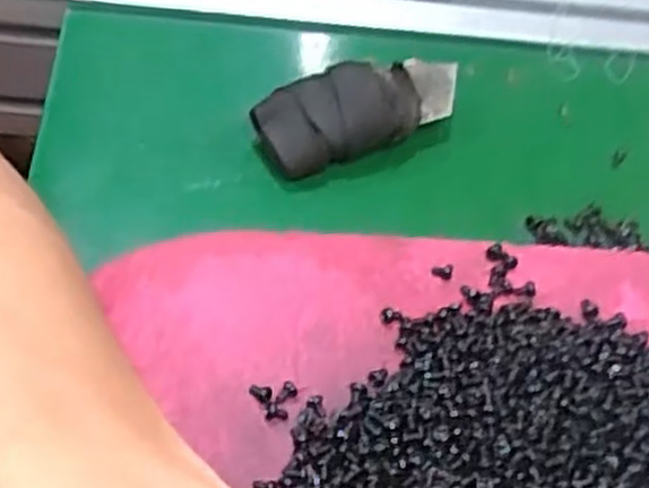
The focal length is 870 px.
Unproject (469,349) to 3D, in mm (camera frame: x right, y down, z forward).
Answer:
(42, 31, 254)

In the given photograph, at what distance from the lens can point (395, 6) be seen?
0.361 meters

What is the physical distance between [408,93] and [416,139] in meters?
0.016

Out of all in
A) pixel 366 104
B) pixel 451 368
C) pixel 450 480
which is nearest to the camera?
pixel 450 480

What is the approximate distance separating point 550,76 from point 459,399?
0.491ft

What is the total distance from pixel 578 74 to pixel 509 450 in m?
0.164

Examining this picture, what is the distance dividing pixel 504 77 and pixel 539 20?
36mm

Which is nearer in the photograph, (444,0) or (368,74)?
(368,74)

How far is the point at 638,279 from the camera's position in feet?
0.935

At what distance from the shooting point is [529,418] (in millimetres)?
235

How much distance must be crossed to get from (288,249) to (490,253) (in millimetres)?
64

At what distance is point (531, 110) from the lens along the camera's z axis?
32.8 centimetres

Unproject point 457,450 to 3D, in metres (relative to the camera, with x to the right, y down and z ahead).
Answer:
(0.035, 0.055, 0.229)

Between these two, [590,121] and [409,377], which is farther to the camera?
[590,121]

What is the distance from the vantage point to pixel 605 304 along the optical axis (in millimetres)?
276

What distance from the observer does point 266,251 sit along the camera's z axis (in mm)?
269

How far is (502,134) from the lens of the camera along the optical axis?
322mm

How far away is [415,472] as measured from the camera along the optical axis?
226 mm

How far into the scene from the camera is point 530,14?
1.177 feet

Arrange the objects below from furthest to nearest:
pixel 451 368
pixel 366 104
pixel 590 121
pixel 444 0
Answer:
pixel 444 0
pixel 590 121
pixel 366 104
pixel 451 368

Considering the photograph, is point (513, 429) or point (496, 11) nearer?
point (513, 429)

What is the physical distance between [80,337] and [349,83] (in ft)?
0.488

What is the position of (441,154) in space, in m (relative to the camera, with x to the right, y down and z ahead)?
(0.041, -0.031, 0.314)
